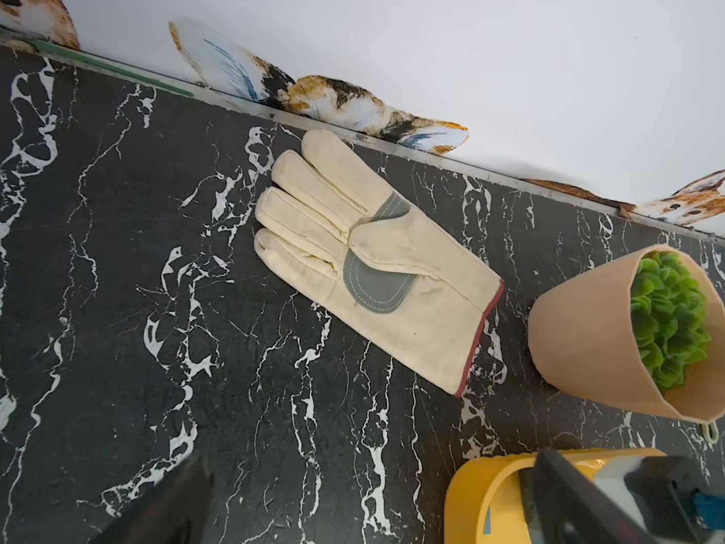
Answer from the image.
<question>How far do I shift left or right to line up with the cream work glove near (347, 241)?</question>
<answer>Maybe 0.026 meters to the left.</answer>
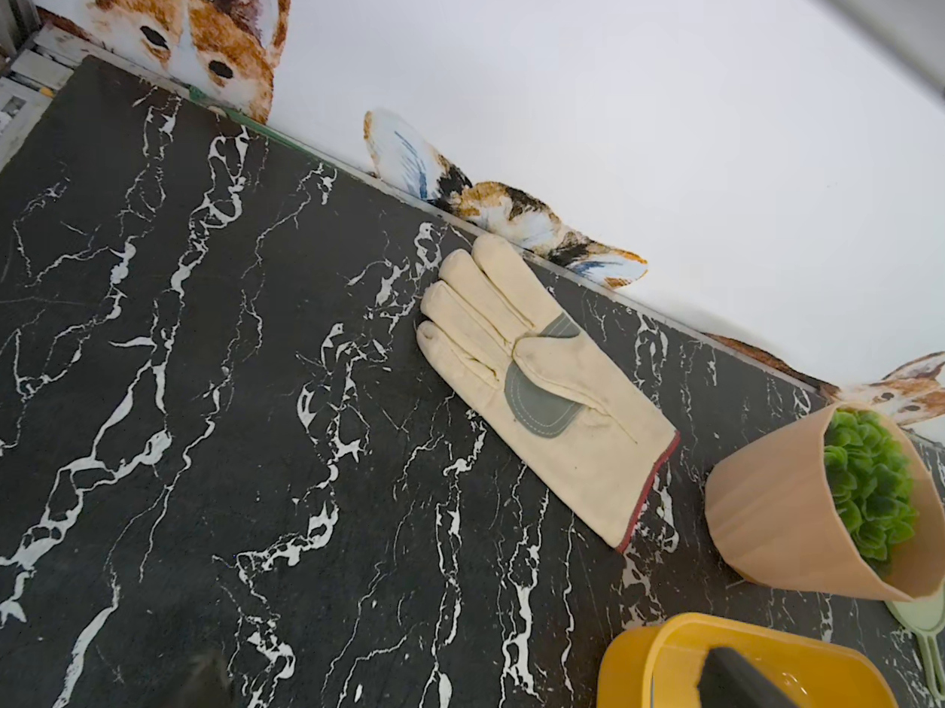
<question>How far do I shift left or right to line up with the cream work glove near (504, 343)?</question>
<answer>Maybe 0.027 meters to the right.</answer>
